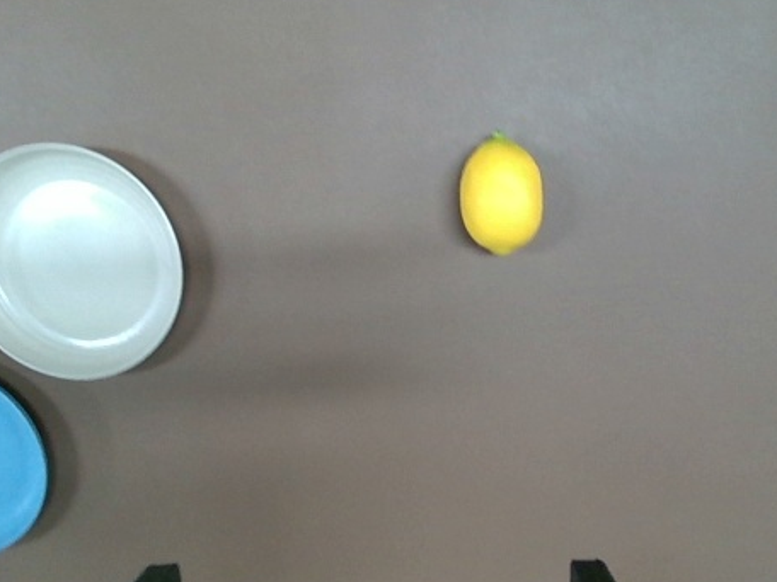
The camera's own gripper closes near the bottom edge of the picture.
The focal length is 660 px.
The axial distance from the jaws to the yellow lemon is 34.6 cm.
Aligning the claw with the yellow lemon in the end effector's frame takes 7.3 cm right and 12.1 cm up.
